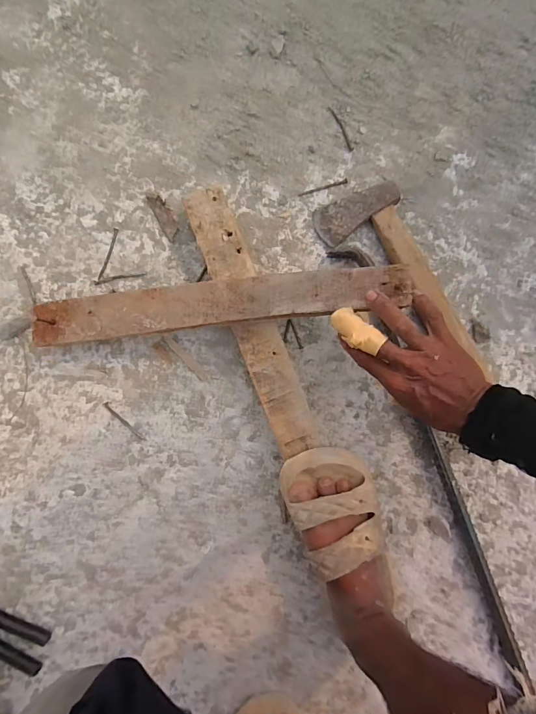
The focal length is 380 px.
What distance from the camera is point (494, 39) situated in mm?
550

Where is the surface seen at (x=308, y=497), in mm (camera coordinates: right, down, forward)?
(48, 165, 446)

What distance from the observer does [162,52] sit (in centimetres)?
53.8

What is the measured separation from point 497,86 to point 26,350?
2.494 feet

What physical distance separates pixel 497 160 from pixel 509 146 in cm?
2.8

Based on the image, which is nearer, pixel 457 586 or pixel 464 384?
pixel 464 384

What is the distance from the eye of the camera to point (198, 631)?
19.97 inches

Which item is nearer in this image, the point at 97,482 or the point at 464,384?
the point at 464,384

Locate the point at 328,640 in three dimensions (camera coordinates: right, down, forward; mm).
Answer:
(80, 379, 508)

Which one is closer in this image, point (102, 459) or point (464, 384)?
point (464, 384)

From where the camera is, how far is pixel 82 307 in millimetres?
473

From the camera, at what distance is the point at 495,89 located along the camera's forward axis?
55.0 cm

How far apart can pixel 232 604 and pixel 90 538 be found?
0.211 m

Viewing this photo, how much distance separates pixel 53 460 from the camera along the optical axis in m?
0.508

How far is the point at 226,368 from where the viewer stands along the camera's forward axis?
52.3cm

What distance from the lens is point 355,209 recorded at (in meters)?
0.518

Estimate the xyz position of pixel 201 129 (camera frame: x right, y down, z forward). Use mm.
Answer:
(-94, -320, 536)

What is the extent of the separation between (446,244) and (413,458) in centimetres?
30.4

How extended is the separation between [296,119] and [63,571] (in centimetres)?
69.8

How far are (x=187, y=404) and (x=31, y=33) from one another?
0.565 meters

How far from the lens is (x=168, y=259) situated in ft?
1.723
